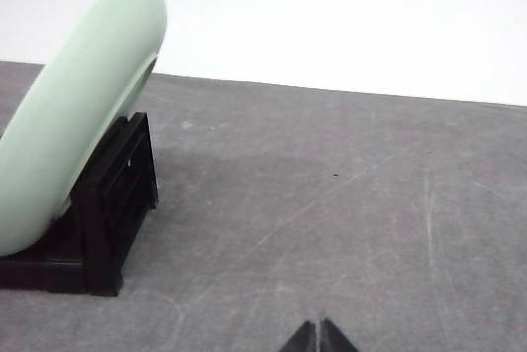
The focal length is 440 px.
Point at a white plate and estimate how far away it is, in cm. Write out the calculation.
Position in the image: (92, 85)
Edge pixels: (27, 92), (99, 139)
Size in the image = √((99 − 27)² + (139 − 92)²) = 86 px
Actual size ≈ 4.1 cm
Distance from the camera = focal length × actual size ÷ size in the image = 440 × 4.1 ÷ 86 = 21.0 cm
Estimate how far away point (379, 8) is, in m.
0.632
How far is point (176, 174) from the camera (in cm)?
42.3
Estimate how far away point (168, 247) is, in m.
0.331
